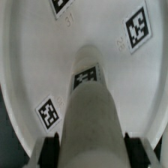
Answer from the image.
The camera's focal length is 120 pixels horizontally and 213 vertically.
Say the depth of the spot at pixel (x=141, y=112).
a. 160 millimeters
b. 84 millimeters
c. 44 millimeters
a
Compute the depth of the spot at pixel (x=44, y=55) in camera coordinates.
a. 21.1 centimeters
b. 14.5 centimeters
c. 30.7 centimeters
b
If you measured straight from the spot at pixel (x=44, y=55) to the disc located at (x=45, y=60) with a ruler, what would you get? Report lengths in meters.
0.003 meters
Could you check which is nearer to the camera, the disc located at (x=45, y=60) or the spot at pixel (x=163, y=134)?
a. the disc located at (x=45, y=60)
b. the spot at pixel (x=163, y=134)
a
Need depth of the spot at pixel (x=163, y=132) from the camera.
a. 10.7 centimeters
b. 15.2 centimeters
b
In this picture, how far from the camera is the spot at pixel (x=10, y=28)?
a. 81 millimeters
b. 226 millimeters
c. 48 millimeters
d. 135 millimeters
d
